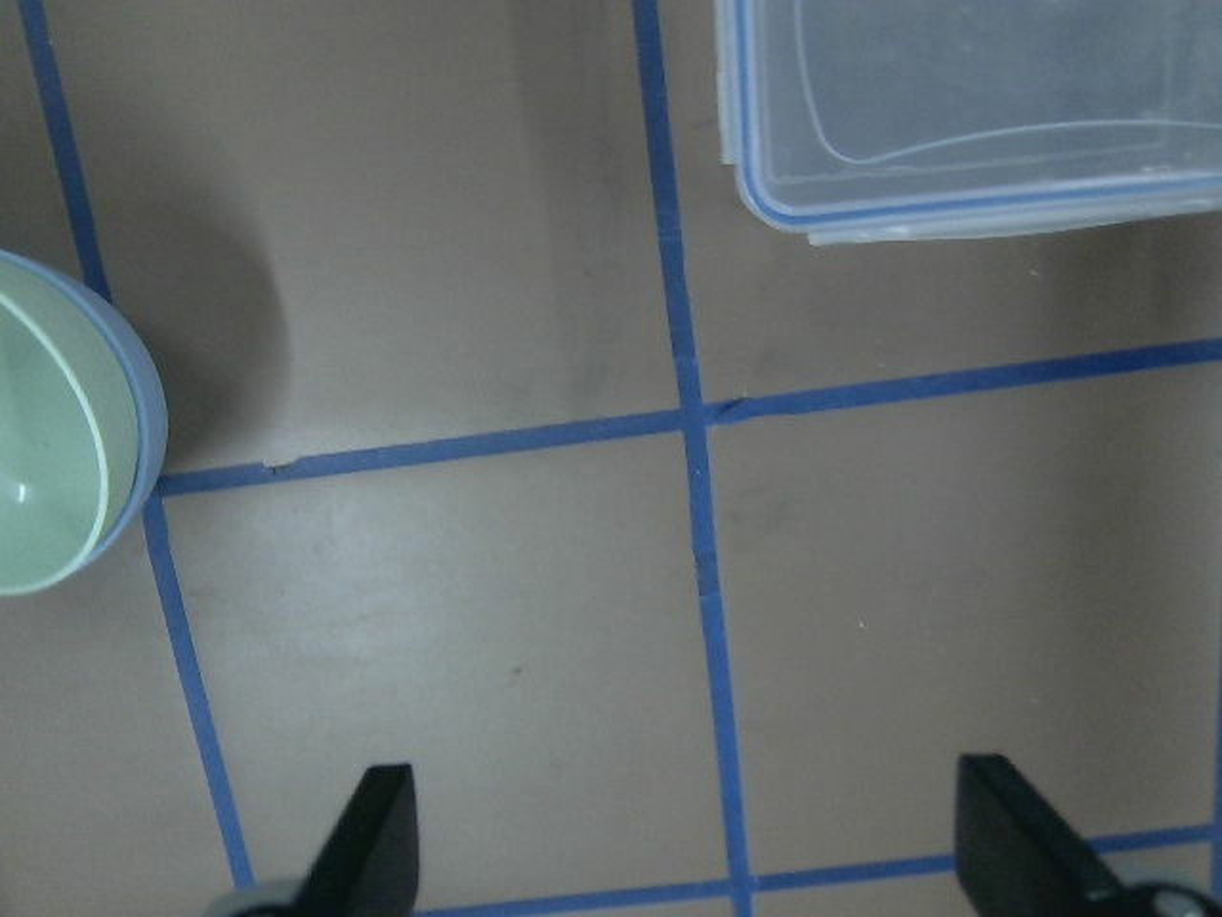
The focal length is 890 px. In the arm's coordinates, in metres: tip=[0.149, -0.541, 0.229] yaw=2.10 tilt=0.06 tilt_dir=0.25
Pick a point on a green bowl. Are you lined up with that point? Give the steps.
Green bowl: pixel (69, 440)
Spot straight below the gripper: (651, 498)
Error right in the picture ≈ -0.245 m
Error up in the picture ≈ 0.034 m
Picture right, in the arm's axes = (cos(yaw), sin(yaw)) = (cos(2.10), sin(2.10)) = (-0.505, 0.863)
Picture up, in the arm's axes = (-sin(yaw), cos(yaw)) = (-0.863, -0.505)
Move = error right × picture right + error up × picture up = -0.245 × (-0.505, 0.863) + 0.034 × (-0.863, -0.505) = (0.094, -0.229) m
New position = tip + move = (0.149, -0.541) + (0.094, -0.229) = (0.243, -0.770) m
Length of the move = √(0.094² + (-0.229)²) = 0.248 m
Lined up (within 0.02 m)? 0.248 ≥ 0.02, so no
